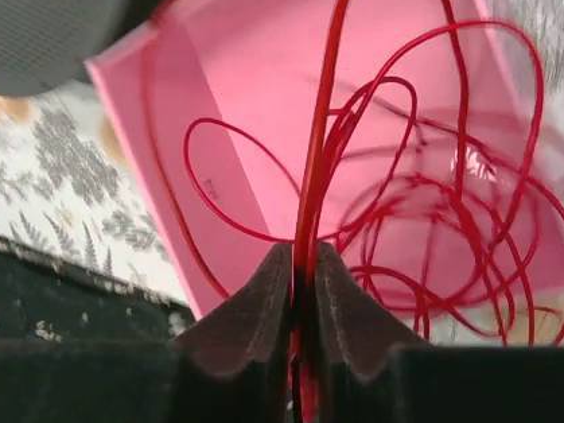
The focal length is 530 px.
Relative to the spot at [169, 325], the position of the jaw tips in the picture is higher.
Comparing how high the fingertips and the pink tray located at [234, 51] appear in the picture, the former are lower.
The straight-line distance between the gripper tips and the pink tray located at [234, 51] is 16.3 cm.
